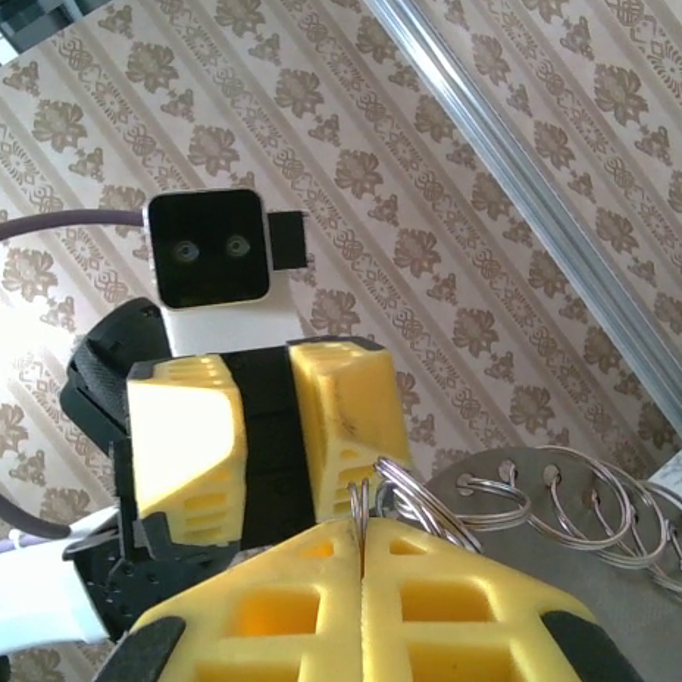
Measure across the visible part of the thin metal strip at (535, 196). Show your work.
Actual size ≈ 5.2 cm
Opposite edges: (518, 209), (550, 186)
Size in the image = sqrt((550 - 518)^2 + (209 - 186)^2) = 39 px
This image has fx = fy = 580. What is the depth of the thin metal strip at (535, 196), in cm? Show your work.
Distance from the camera = focal length * actual size / size in the image = 580 * 5.2 / 39 = 77.3 cm
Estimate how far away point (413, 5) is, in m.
0.77
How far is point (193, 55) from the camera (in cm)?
76.0
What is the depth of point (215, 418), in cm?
12.7
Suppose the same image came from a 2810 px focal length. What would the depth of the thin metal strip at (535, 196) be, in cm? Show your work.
Distance from the camera = focal length * actual size / size in the image = 2810 * 5.2 / 39 = 374.7 cm
